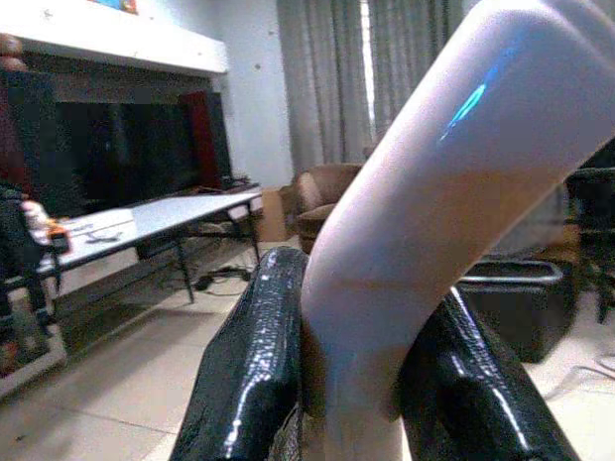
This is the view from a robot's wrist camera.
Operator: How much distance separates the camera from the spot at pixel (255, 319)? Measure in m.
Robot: 0.06 meters
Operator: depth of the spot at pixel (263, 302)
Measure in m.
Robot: 0.07 meters
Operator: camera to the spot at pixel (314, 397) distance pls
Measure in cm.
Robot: 7 centimeters
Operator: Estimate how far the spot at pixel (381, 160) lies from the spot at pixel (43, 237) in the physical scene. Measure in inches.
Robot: 52 inches
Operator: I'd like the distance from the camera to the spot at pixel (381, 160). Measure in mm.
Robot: 61 millimeters
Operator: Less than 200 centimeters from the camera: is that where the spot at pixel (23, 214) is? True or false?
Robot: True
